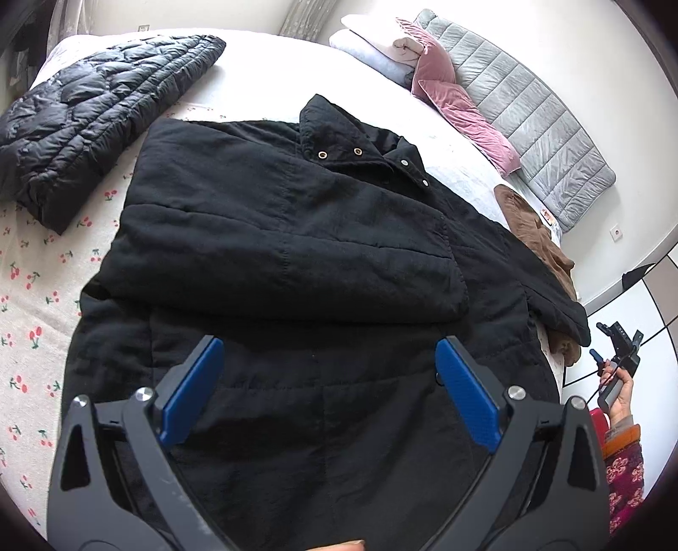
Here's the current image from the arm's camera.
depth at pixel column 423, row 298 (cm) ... 23
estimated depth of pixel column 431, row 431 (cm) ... 18
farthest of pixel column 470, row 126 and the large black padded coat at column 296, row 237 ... pixel column 470, row 126
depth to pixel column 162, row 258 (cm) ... 14
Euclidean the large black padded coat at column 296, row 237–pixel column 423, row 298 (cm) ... 13
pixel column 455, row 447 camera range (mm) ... 178
